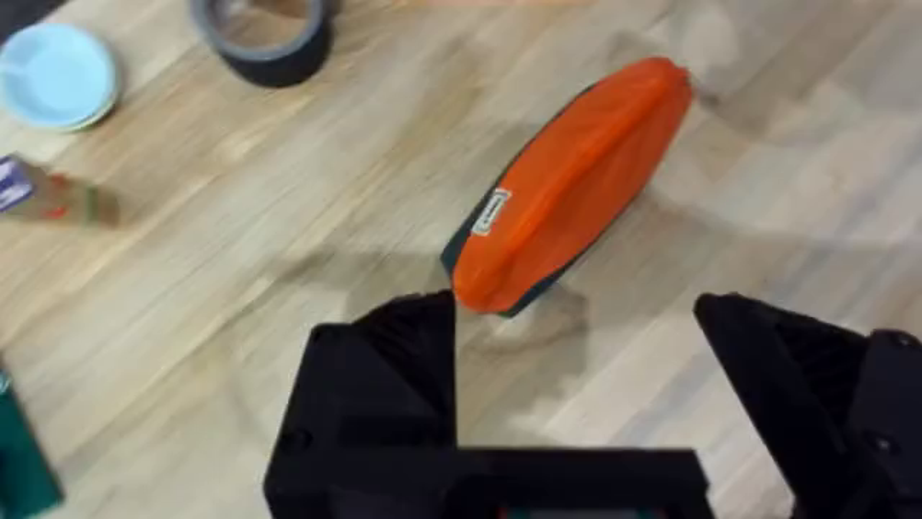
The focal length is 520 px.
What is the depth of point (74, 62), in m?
0.392
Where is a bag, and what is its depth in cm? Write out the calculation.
Pixel: (568, 183)
Edges: (461, 299), (677, 67)
Span in the image = √((677 − 461)² + (299 − 67)²) = 317 px
Real span ≈ 22.4 cm
Distance = focal length × real span / span in the image = 520 × 22.4 / 317 = 36.7 cm
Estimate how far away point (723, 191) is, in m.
0.450
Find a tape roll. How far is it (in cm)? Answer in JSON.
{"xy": [267, 35], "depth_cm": 42.0}
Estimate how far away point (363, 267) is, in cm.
41.6
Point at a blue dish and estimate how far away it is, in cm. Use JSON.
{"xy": [59, 75], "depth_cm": 39.2}
